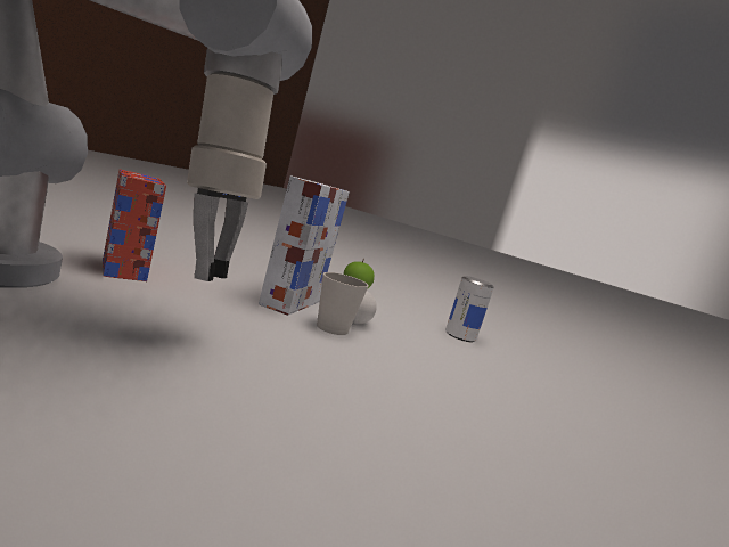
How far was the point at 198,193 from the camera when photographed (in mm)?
496

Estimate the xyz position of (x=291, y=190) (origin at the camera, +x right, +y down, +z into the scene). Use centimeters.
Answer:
(-11.8, -13.3, 74.8)

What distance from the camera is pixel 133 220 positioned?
0.703 meters

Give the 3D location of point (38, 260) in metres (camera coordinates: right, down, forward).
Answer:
(-0.413, -0.017, 0.588)

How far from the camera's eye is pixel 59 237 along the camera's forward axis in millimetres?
846

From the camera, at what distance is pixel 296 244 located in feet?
2.474

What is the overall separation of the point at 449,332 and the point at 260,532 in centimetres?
67.9

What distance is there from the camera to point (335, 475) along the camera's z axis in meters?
0.384

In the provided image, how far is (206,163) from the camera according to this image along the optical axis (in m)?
0.497

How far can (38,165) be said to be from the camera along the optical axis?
568 mm

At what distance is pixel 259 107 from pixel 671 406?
2.970 feet

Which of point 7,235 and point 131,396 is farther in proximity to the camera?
point 7,235

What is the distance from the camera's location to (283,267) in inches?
30.09

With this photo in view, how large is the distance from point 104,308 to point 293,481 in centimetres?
37.5

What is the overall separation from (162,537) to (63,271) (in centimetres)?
53.4

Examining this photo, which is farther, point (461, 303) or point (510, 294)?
point (510, 294)

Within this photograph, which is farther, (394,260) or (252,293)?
(394,260)

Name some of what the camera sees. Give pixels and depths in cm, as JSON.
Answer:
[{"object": "cup", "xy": [340, 302], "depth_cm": 72.6}, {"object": "box", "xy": [302, 245], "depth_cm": 75.2}, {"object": "can", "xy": [469, 309], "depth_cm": 91.2}]
